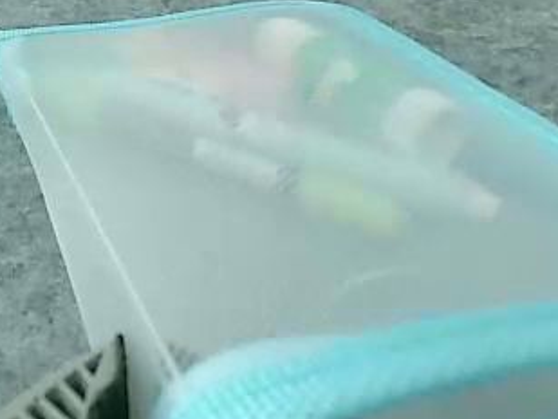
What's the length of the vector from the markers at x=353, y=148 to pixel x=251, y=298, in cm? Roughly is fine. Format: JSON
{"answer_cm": 6}
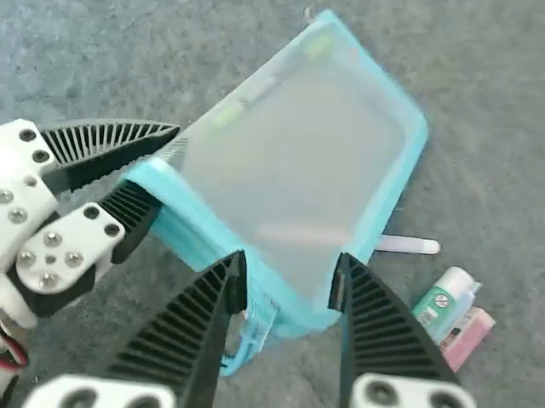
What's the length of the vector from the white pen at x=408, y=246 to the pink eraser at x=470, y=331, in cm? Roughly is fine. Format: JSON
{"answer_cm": 8}
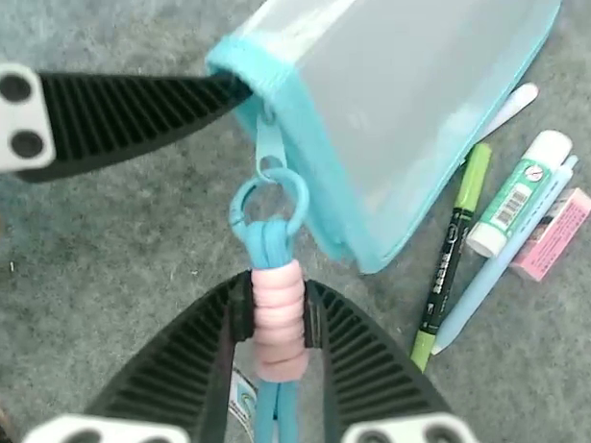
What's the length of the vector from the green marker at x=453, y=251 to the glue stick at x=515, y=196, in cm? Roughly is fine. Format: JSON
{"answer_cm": 5}
